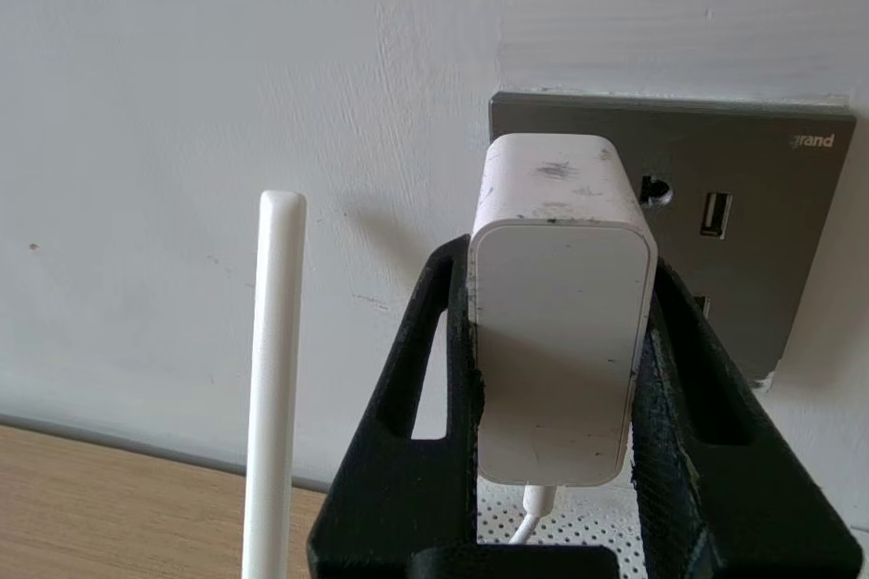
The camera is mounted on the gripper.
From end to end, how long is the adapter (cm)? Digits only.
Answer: 7.1
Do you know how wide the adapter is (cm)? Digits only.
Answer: 2.9
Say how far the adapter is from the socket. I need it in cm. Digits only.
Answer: 7.1
